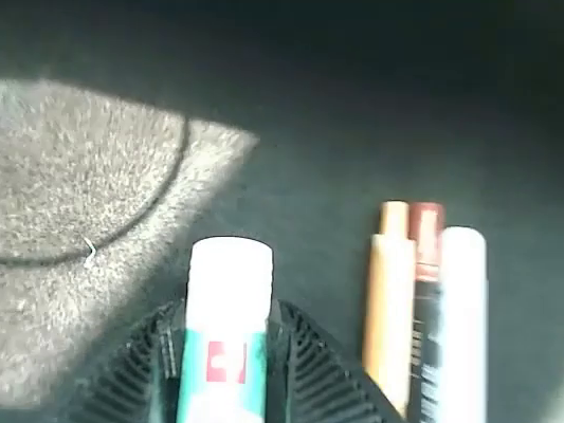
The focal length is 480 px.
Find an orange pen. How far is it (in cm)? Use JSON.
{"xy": [390, 301], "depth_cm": 15.8}
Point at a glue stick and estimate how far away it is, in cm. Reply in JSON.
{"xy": [223, 365], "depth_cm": 11.4}
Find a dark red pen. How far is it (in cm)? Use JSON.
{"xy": [425, 270], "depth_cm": 16.5}
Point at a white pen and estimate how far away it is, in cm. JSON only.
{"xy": [462, 345], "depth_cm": 15.7}
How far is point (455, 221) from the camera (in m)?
0.180
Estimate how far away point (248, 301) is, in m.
0.120
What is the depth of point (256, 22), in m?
0.184
